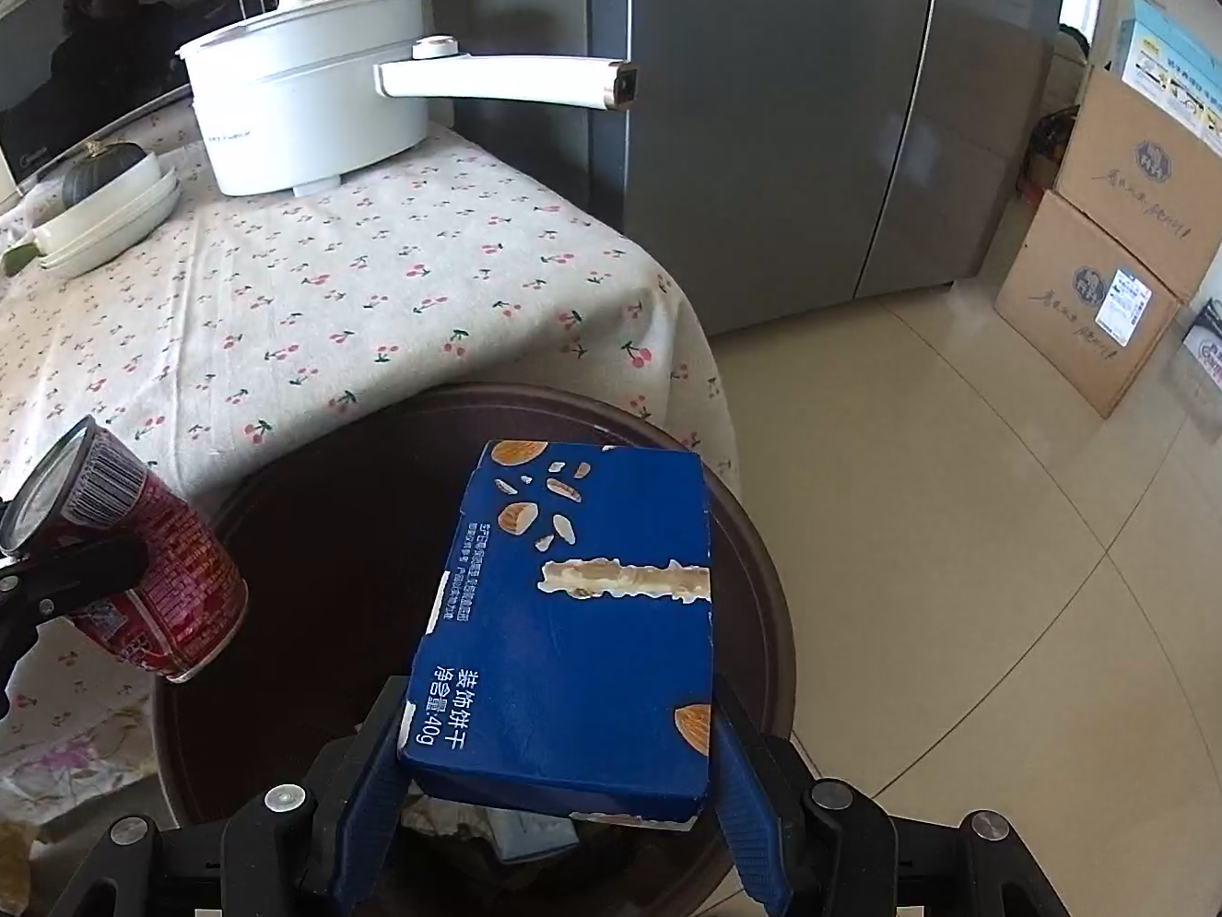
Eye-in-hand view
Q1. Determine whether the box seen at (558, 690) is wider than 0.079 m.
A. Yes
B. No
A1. B

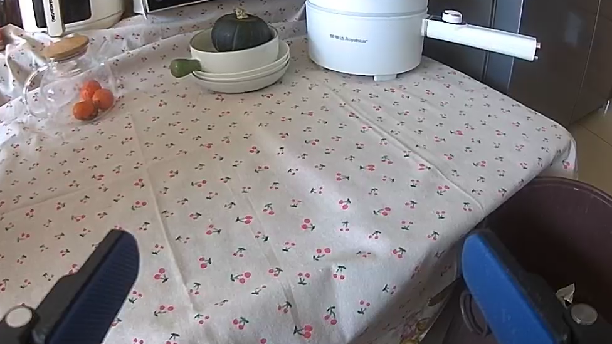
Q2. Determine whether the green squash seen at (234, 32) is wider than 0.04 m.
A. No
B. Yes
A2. B

